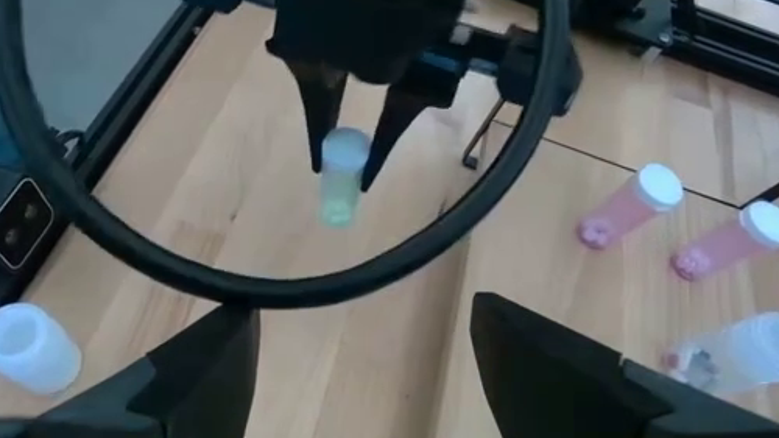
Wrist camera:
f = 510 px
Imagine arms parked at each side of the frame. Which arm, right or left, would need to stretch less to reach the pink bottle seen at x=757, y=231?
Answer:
Right.
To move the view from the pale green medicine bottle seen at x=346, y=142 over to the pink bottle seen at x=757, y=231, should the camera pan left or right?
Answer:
Right.
